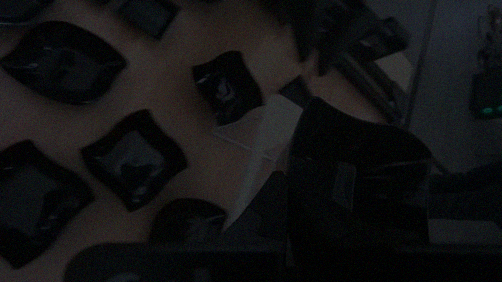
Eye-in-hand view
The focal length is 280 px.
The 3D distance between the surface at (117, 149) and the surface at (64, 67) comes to 10.3 centimetres.
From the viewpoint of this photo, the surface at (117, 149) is 32.1 centimetres away.
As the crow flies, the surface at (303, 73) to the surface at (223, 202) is 26.9 centimetres.
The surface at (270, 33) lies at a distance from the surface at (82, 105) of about 30.7 centimetres.
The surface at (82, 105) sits 31.2 centimetres from the camera.
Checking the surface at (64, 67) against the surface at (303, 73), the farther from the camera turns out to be the surface at (303, 73).
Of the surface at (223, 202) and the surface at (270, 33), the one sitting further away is the surface at (270, 33).
